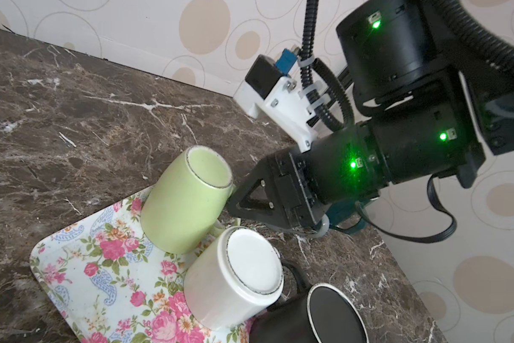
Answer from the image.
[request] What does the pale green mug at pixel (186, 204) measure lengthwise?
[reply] 122 mm
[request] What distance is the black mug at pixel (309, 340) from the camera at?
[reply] 263 mm
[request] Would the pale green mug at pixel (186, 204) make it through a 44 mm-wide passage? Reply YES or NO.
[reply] NO
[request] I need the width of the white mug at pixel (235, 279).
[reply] 110 mm
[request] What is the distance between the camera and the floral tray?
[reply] 280 mm
